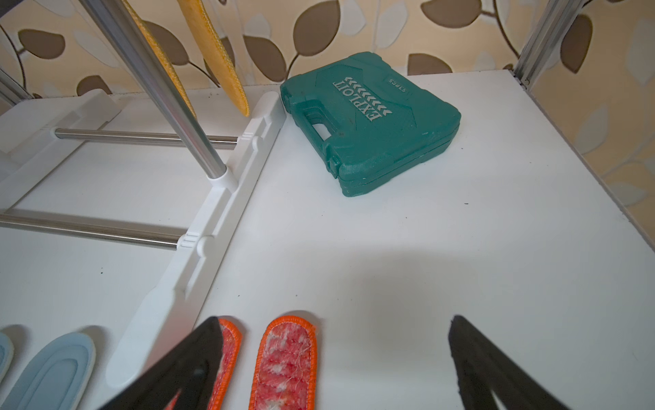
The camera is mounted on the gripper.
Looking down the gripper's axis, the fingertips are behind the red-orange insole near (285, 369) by 2.3 inches.
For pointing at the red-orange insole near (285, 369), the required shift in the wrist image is down.
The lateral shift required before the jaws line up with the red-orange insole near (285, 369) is 1.7 inches to the left.
